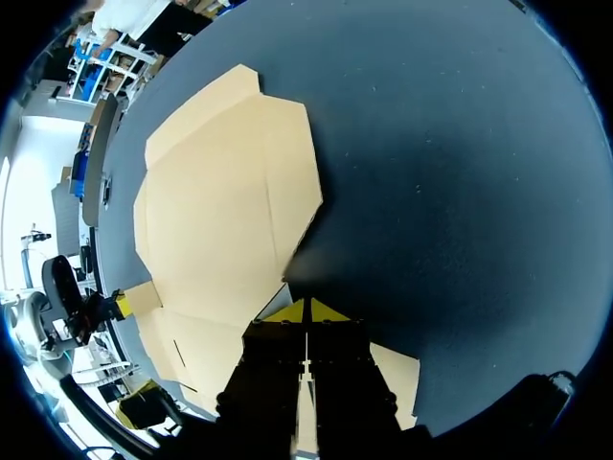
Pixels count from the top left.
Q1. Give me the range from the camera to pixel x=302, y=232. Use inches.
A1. Looks like 4.7 in.

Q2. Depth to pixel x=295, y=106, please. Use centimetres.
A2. Approximately 12.2 cm.

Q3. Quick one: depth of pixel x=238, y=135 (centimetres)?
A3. About 13.9 cm.

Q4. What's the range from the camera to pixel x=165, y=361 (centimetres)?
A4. Close to 18.5 cm.

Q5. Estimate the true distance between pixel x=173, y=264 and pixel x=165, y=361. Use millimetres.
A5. About 162 mm apart.

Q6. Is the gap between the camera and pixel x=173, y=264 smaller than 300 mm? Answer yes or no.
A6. Yes.

